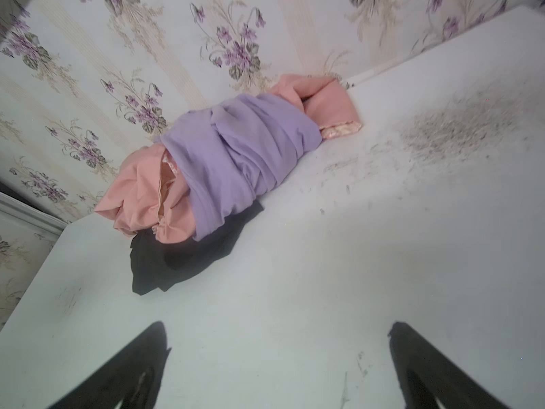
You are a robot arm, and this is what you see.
- L/R of the cloth at (175,261) w.r.t. gripper: left
- approach-axis distance from fingertips to the cloth at (175,261): 168 mm
